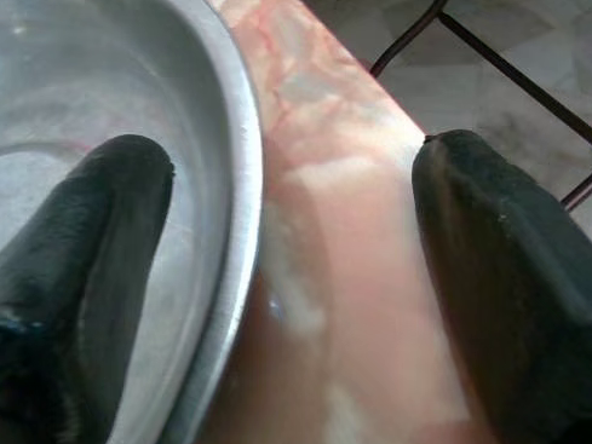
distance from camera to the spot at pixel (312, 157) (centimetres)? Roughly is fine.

approx. 12 cm

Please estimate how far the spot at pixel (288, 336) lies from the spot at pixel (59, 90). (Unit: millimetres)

approx. 115 mm

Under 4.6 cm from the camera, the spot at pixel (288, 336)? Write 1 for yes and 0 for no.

0

